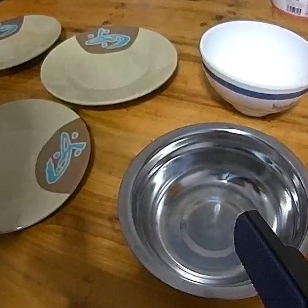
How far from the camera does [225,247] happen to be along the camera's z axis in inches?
8.32

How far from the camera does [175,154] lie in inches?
9.01

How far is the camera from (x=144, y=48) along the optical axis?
1.158ft

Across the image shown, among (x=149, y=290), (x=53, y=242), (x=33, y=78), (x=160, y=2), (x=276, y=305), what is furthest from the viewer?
(x=160, y=2)

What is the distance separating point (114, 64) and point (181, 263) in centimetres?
23.3

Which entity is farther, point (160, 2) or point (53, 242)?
point (160, 2)

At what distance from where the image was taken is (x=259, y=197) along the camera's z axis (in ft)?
0.744

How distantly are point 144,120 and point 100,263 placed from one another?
14.2 centimetres

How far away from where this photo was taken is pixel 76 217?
231 millimetres

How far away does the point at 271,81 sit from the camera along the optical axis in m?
0.291

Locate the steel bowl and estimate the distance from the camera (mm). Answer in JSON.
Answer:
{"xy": [216, 209], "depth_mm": 229}

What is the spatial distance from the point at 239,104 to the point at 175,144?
0.248ft

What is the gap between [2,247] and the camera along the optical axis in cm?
21.3

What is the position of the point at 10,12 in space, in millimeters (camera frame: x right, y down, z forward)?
(-256, -257, 490)

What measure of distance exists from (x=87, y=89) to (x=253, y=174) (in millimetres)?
184

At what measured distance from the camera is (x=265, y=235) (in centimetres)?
10.0

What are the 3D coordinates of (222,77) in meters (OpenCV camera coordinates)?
(0.056, -0.060, 0.243)

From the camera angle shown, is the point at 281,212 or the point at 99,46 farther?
the point at 99,46
